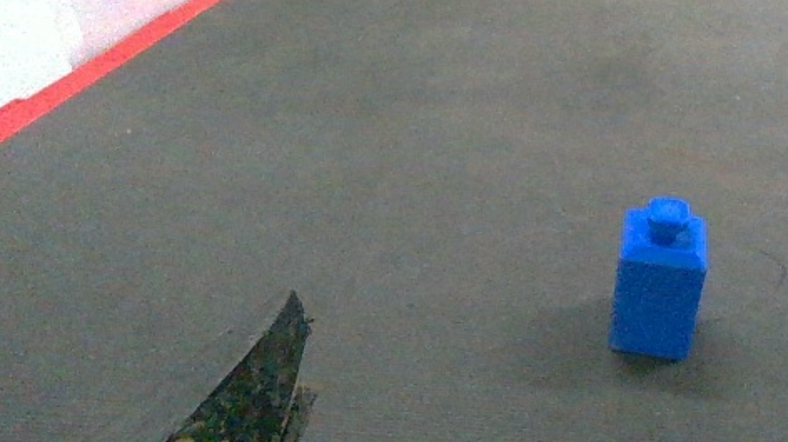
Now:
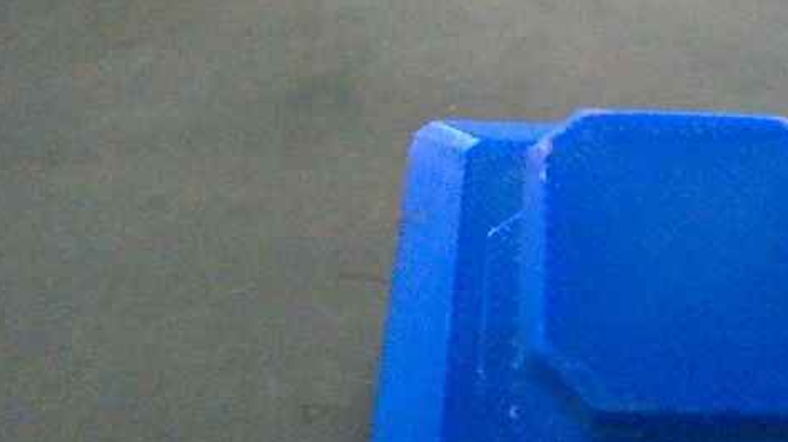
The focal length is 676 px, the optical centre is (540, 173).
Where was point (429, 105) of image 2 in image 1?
[716, 93]
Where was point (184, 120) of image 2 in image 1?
[508, 82]
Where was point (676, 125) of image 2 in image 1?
moved
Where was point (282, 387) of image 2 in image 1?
hidden
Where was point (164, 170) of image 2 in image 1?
[502, 119]
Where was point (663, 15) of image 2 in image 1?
out of view
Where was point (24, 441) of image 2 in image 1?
[449, 294]
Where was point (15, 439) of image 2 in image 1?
[443, 292]
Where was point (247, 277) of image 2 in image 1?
[586, 209]
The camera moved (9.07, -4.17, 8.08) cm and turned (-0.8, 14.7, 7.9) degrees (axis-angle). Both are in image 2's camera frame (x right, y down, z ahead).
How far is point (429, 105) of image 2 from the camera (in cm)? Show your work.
In image 1: (716, 93)
Lens distortion: small
Corrected for the turn = (716, 93) rotated by (0.8, -14.7, -7.9) degrees = (527, 75)
Parallax in x = 527 - 429 = 98 px
Pixels from centre = 527 - 540 = -13 px
Depth = (focal length * move right - pixels from centre * move ahead) / parallax = (676 * 9.07 - (-13) * 8.08) / 98 = (6131.32 - (-105.04)) / 98 = 6236.36 / 98 = 63.6 cm
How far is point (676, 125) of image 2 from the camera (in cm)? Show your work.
In image 1: it moved, so can't triangulate
Estimated depth ~ 7.1 cm
